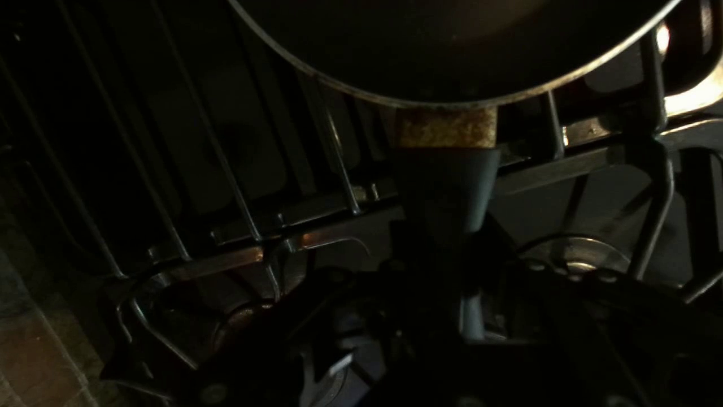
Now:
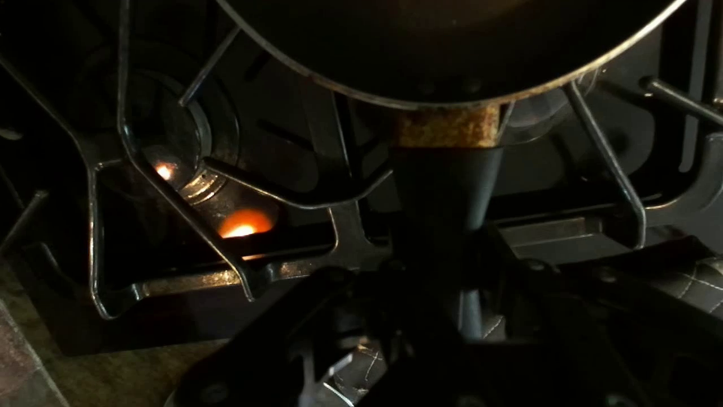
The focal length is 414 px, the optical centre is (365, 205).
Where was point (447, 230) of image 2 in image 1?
moved
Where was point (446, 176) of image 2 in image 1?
moved
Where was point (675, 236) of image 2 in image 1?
out of view
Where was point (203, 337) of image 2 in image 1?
out of view
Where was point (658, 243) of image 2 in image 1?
out of view
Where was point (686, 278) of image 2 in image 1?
out of view
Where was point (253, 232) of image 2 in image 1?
out of view
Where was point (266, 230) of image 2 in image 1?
out of view
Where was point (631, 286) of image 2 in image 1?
on the gripper
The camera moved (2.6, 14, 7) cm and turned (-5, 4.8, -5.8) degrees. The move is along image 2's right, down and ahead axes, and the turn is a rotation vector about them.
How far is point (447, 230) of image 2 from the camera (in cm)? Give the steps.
Match in image 1: it moved, so can't triangulate
Depth by eye ≈ 15.6 cm
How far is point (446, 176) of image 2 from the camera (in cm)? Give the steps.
Match in image 1: it moved, so can't triangulate
Depth by eye ≈ 15.4 cm
